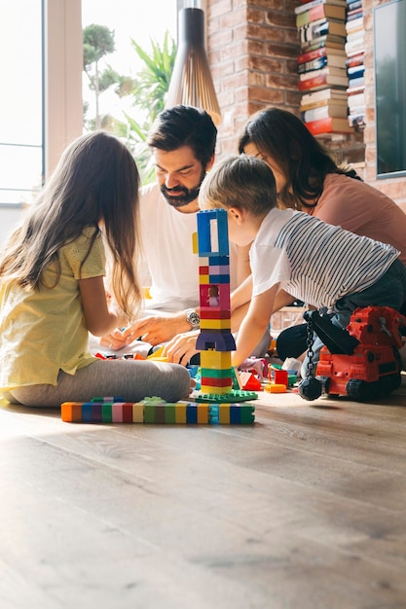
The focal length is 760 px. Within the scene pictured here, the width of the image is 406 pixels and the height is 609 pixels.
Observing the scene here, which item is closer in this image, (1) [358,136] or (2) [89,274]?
(2) [89,274]

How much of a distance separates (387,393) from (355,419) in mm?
426

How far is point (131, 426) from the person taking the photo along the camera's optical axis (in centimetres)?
167

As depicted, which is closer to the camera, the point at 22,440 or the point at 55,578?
the point at 55,578

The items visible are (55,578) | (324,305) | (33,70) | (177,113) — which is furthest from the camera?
(33,70)

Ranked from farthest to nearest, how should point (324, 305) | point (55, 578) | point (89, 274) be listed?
point (324, 305)
point (89, 274)
point (55, 578)

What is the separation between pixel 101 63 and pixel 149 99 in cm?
32

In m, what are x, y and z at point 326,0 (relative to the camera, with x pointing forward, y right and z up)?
(3.87, 0.63, 1.55)

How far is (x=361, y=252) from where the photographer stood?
2.08 m

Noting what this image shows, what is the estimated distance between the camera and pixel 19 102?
3596 mm

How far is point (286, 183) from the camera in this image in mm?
2436

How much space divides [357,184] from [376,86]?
4.39 ft

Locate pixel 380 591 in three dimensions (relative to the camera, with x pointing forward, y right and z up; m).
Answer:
(0.75, 0.18, -0.28)

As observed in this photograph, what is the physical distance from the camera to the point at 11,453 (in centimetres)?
139

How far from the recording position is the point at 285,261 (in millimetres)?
2006

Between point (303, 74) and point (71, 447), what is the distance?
3.13 meters

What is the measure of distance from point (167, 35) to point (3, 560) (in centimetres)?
366

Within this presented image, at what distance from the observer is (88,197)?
1945 millimetres

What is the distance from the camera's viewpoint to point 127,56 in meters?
3.95

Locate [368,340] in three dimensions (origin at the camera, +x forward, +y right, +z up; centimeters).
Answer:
(205, 45, -10)

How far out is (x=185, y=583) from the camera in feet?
2.54

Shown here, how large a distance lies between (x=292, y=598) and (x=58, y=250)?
130 cm

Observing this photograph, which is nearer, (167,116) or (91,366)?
(91,366)
